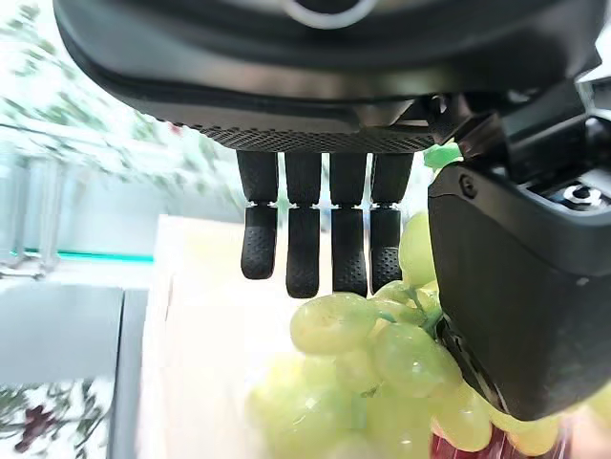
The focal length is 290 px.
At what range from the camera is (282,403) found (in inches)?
3.73

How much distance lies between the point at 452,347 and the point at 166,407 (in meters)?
0.196

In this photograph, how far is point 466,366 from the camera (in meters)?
0.090

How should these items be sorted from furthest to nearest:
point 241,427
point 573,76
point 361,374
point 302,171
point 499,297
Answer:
point 241,427, point 302,171, point 361,374, point 499,297, point 573,76

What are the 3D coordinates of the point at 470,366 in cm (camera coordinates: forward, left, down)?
(8.8, -4.5, 3.8)

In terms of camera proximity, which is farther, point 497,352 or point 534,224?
point 497,352

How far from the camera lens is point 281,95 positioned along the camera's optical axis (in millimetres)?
54

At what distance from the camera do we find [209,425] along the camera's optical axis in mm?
200

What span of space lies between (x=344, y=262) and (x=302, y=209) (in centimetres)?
3.3

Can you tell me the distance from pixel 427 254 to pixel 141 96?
9.1 centimetres

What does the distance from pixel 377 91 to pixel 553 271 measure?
44 mm

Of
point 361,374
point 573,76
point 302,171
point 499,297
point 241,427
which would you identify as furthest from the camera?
point 241,427

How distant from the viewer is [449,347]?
0.095 meters

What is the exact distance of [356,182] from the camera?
13.4cm

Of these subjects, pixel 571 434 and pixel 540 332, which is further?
pixel 571 434

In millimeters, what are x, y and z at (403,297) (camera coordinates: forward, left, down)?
(111, -31, 22)

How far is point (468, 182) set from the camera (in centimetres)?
6.1

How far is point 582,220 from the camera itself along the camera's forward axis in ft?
0.155

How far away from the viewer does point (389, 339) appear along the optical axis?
3.69 inches

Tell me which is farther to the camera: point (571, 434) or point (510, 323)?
point (571, 434)

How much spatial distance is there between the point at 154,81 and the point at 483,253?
0.074 m

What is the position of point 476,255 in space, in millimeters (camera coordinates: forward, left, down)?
(66, -35, 4)

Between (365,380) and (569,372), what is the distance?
53mm
